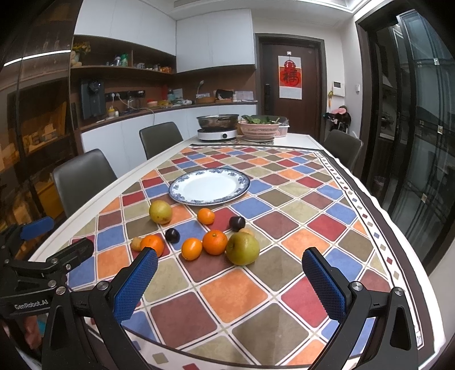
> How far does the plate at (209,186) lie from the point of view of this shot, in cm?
47.2
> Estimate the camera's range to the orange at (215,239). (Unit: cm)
25.9
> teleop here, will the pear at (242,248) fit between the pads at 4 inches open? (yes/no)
Yes.
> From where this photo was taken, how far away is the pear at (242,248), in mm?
228
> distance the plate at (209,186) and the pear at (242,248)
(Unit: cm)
27.2
